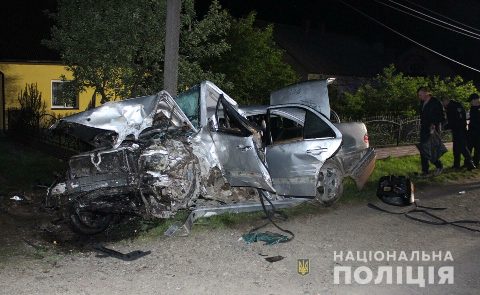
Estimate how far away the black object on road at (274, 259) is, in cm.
507.0
